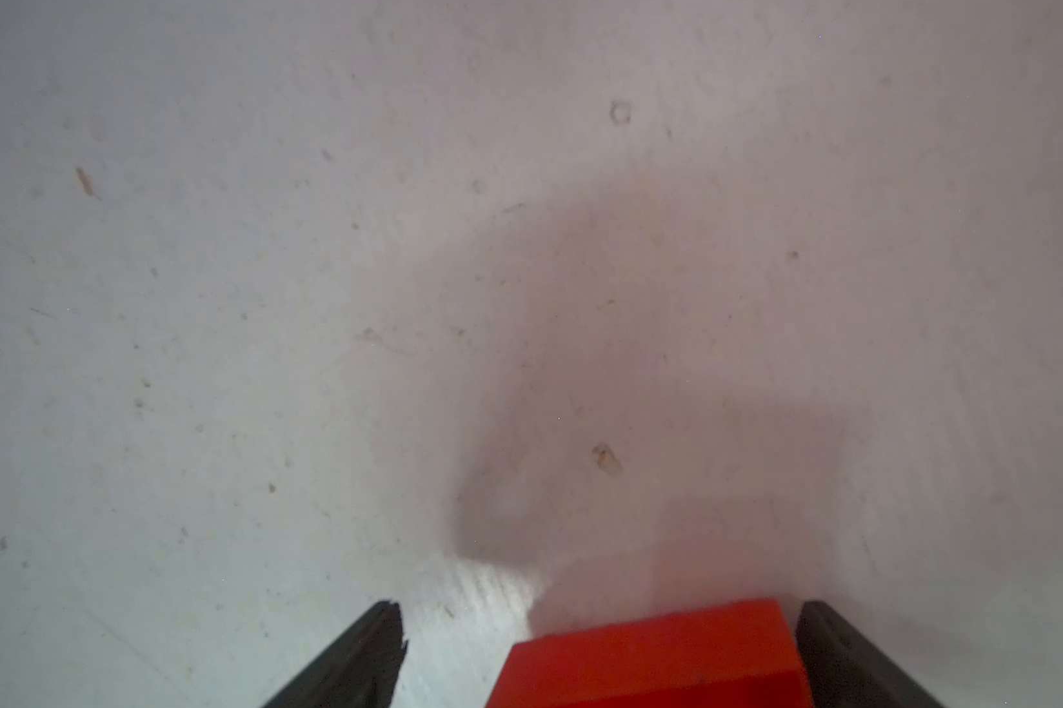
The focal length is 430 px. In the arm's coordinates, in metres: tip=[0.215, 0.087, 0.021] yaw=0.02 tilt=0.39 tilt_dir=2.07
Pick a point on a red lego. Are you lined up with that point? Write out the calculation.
Red lego: pixel (681, 690)
Where the gripper would land: (599, 590)
Offset right in the picture ~ 0.019 m
Offset up in the picture ~ -0.001 m
Picture right, in the arm's axes = (cos(yaw), sin(yaw)) = (cos(0.02), sin(0.02)) = (1.000, 0.020)
Picture up, in the arm's axes = (-sin(yaw), cos(yaw)) = (-0.020, 1.000)
Move = offset right * picture right + offset up * picture up = 0.019 * (1.000, 0.020) + (-0.001) * (-0.020, 1.000) = (0.019, -0.001) m
Goal = tip + move = (0.215, 0.087) + (0.019, -0.001) = (0.234, 0.086) m
Distance to move = sqrt(0.019**2 + (-0.001)**2) = 0.019 m
Lined up (within 0.02 m)? 0.019 < 0.02, so yes
